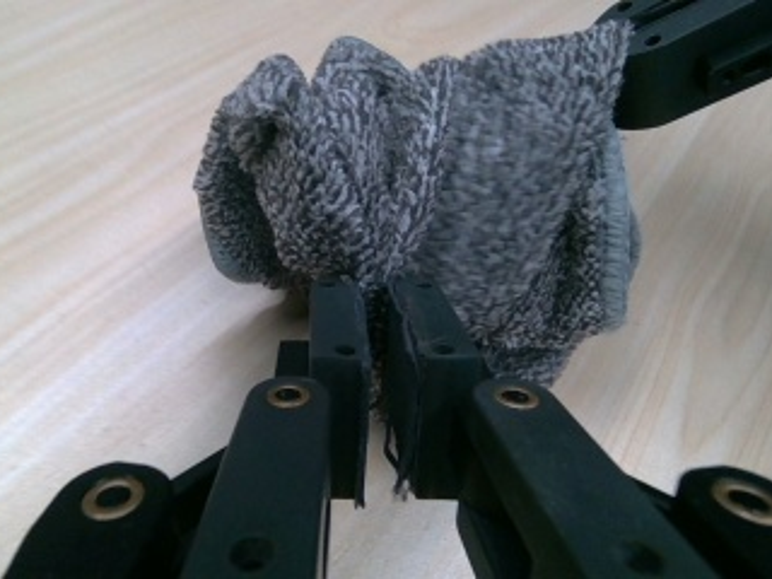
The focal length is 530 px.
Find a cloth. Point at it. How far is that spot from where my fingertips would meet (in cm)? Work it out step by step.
Where the fingertips would meet: at (370, 324), depth ≈ 11.4 cm
Cloth: at (418, 182), depth ≈ 11.7 cm
Ahead = object depth − fingertip depth = 11.7 − 11.4 = 0.3 cm
Right of the fingertips ≈ 1.1 cm
Down from the fingertips ≈ -3.2 cm
Total distance = √(ahead² + right² + down²) = √(0.3² + 1.1² + (-3.2)²) = 3.4 cm
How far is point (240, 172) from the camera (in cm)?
11.3
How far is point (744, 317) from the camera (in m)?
0.187
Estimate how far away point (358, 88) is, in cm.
10.3
